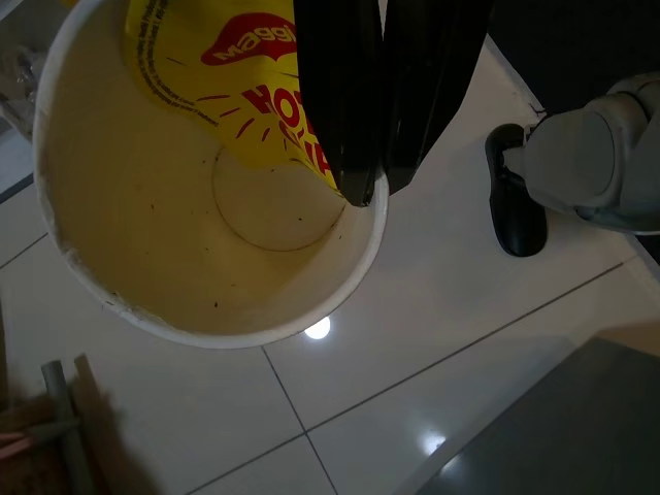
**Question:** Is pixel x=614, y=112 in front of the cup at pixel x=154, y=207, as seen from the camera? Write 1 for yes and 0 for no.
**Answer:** 0

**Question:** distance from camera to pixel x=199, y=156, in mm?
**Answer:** 151 millimeters, roughly.

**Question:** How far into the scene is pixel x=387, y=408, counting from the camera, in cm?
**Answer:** Around 58.4 centimeters.

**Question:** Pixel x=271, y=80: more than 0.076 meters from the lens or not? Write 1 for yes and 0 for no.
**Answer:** 1

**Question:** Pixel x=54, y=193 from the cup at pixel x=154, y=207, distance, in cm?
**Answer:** Just about 4.4 centimeters.

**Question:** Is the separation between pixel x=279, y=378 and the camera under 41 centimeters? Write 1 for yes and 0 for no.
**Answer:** 0

